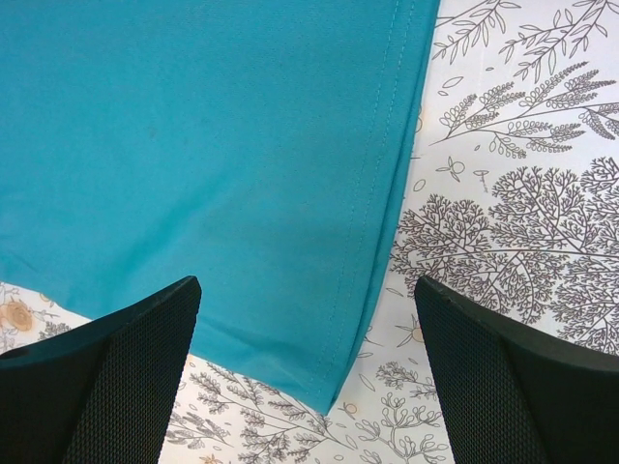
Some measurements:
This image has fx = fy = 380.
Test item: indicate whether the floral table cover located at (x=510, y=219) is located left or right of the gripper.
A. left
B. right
B.
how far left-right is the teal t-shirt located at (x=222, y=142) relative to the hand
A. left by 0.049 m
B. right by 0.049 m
A.
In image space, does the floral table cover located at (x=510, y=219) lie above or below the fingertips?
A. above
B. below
A.
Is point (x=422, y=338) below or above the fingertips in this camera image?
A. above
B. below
B.
